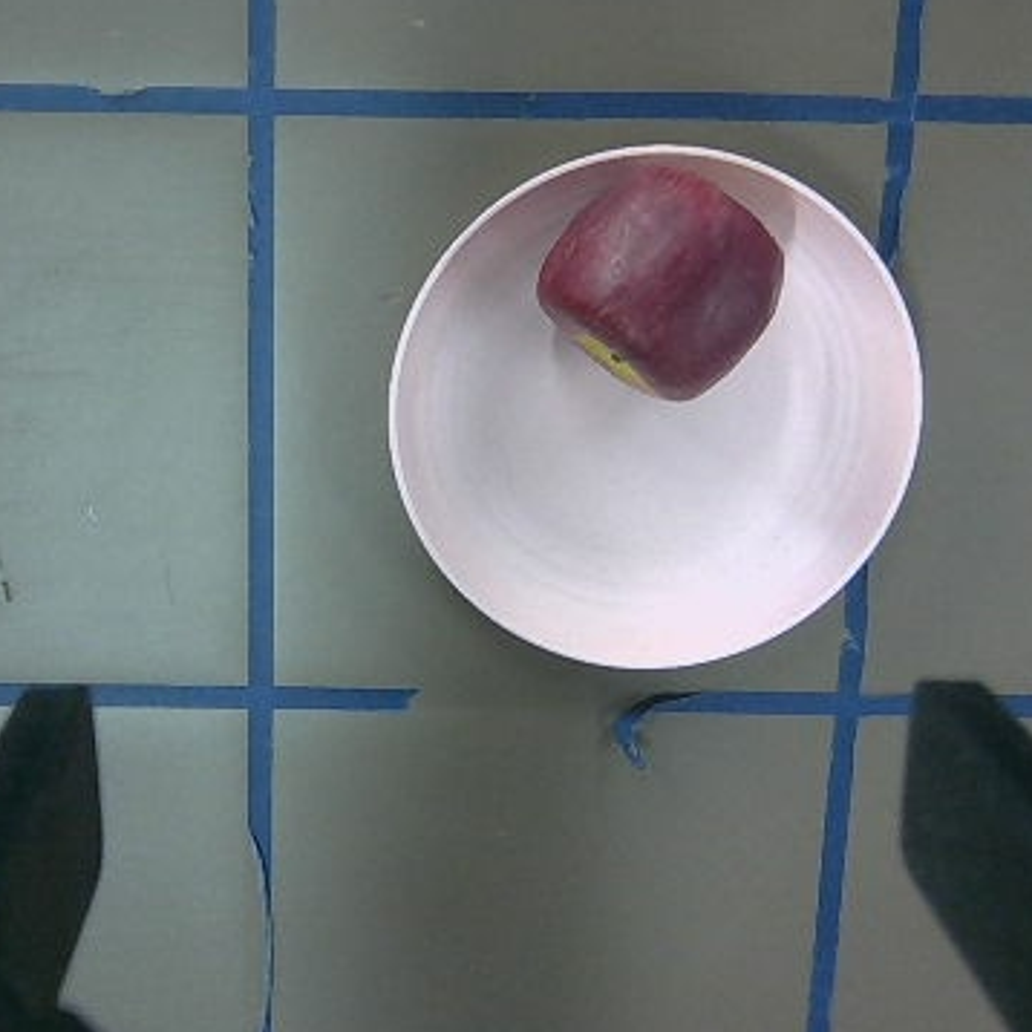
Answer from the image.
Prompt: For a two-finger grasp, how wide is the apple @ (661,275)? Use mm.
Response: 72 millimeters

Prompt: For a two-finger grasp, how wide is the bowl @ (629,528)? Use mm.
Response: 195 millimeters

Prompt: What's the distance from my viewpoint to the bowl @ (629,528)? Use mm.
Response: 525 millimeters

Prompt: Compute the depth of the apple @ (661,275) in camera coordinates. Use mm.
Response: 437 millimeters

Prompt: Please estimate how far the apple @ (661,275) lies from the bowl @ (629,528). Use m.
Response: 0.127 meters

